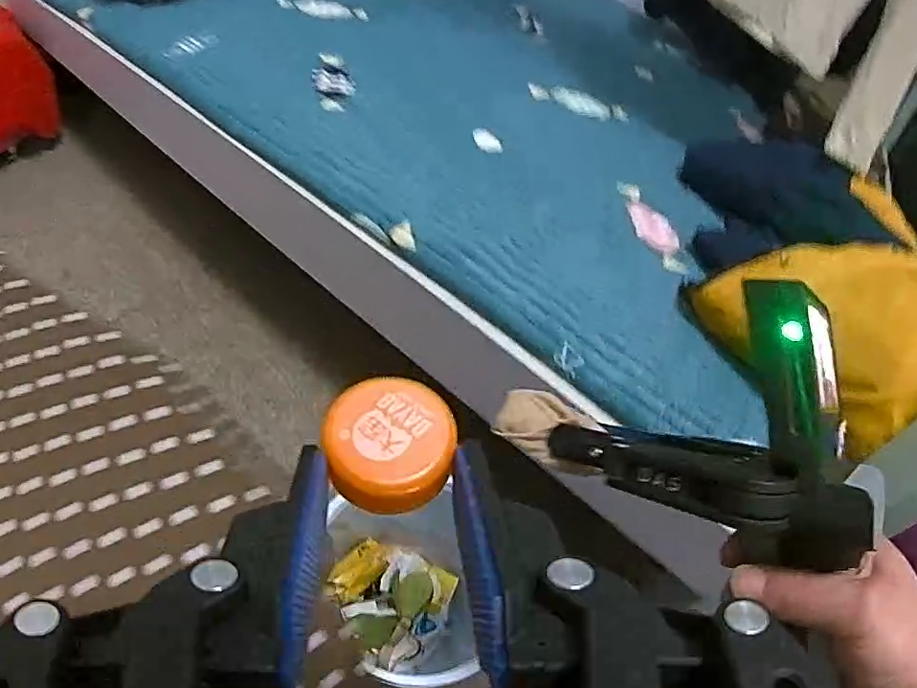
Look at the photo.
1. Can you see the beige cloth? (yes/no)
yes
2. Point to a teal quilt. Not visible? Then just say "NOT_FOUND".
(430, 105)
